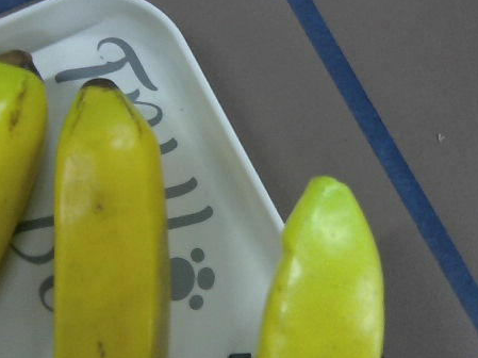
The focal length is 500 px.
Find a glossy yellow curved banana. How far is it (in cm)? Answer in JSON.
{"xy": [324, 315], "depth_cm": 12.7}
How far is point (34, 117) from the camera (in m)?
0.156
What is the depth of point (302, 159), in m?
0.193
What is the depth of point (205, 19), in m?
0.199
